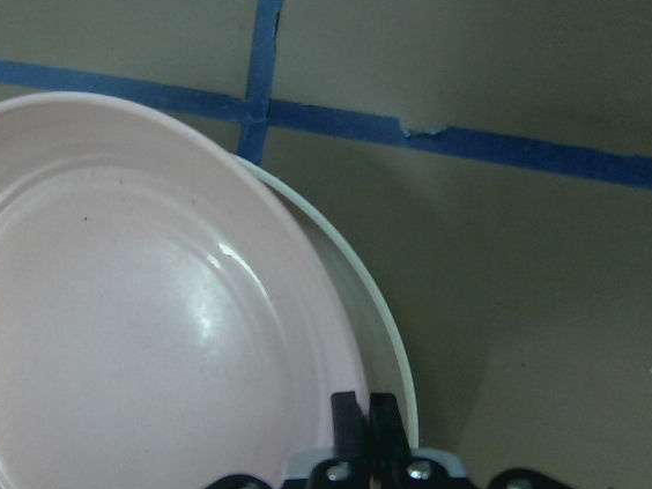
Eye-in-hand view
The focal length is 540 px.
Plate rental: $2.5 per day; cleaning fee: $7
Query: What's the range from the camera to the pink plate near (x=120, y=336)? Report lengths in centimetres. Say it as you would aloud.
Result: Twenty-one centimetres.
Query: Estimate depth: the cream plate near (x=385, y=318). Report lengths in centimetres. Say it as you would aloud.
Result: Nineteen centimetres.
Query: What's the depth to the point at (x=616, y=38)? Report lengths in centimetres. Say it as you would aloud.
Result: Seventeen centimetres.
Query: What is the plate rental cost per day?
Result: $2.5
Query: Work out whether the point at (x=580, y=220) or the point at (x=161, y=414) is the more distant one.
Result: The point at (x=161, y=414).
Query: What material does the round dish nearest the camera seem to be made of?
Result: Smooth, glossy plastic or ceramic
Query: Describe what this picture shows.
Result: A pale pink plate rests over a whitish round dish on a dull tan surface marked with crossing strips of blue tape, with black gripper fingers at the bottom edge.
